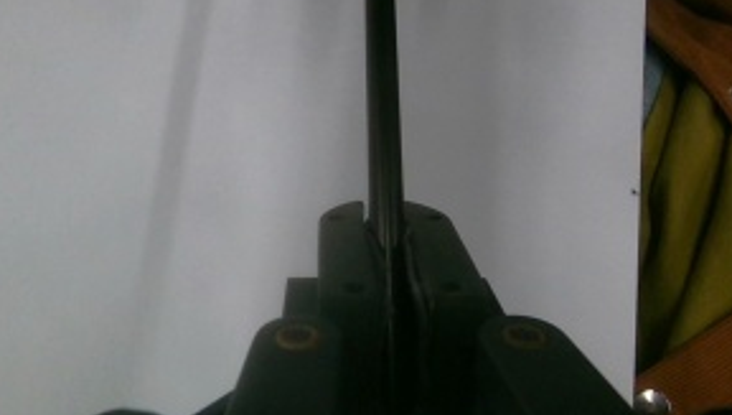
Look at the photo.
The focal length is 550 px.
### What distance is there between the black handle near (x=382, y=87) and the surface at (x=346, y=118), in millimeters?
62 mm

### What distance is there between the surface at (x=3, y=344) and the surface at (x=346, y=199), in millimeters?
99 mm

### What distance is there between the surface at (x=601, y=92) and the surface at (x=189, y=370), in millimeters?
161 mm

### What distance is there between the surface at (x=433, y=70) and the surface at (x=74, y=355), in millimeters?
135 mm

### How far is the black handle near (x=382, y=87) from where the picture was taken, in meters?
0.108 m

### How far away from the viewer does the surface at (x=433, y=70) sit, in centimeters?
18.1 cm

